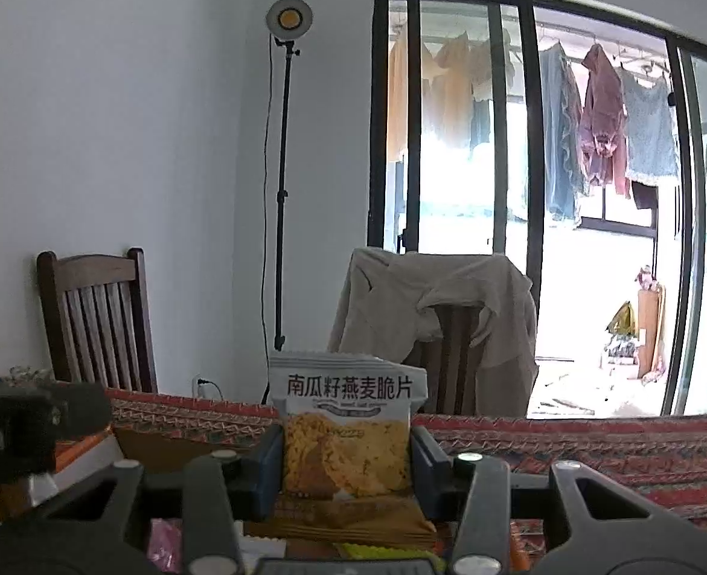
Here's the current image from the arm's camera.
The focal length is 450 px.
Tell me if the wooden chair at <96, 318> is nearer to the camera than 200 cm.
Yes
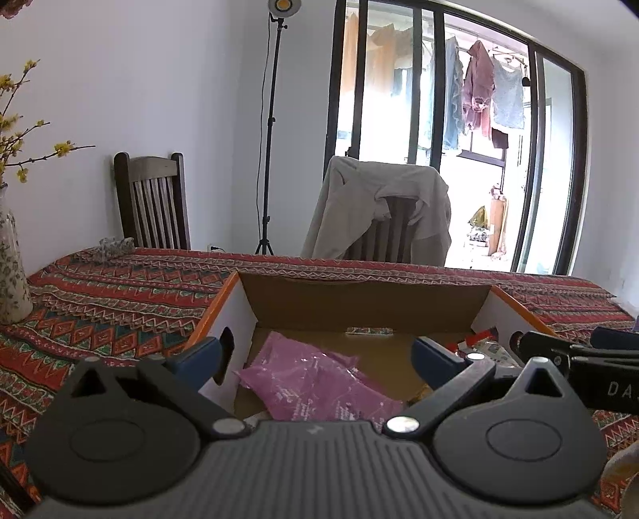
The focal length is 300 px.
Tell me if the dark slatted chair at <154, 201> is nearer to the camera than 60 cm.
No
